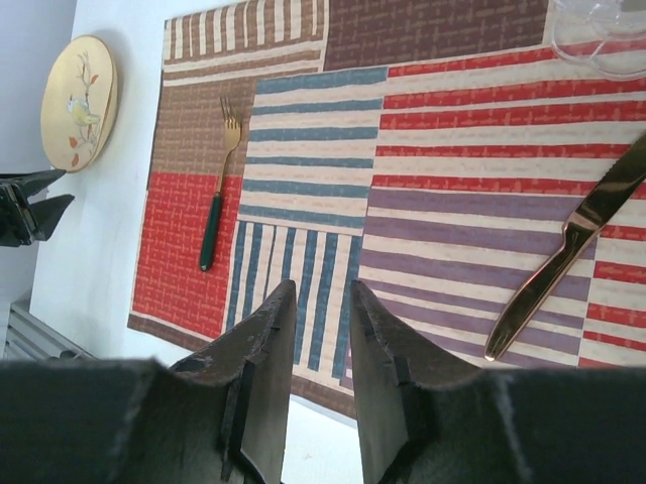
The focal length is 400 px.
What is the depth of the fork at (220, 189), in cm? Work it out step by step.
True span: about 18.0 cm
Edges: (211, 266), (232, 104)
Span in pixels = sqrt((232 - 211)^2 + (266 - 104)^2) = 163 px
Depth = focal length * true span / span in pixels = 400 * 18.0 / 163 = 44.2 cm
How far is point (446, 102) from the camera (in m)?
0.308
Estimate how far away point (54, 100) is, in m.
0.623
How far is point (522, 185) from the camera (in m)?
0.276
